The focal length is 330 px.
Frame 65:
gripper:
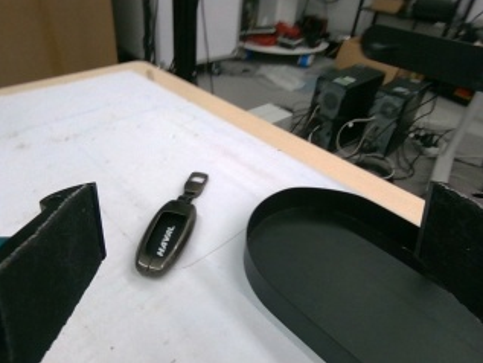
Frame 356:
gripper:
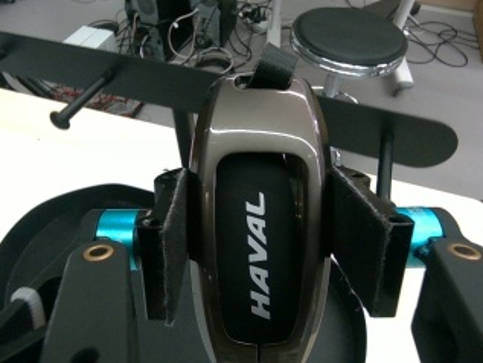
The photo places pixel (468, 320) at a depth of 2.1in.
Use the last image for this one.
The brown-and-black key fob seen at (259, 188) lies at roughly 3.3in from the camera.
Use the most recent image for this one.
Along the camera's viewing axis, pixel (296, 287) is 3.5in out.
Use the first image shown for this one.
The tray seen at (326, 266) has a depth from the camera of 12.1in.
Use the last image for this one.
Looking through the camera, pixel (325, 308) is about 10.6in away.
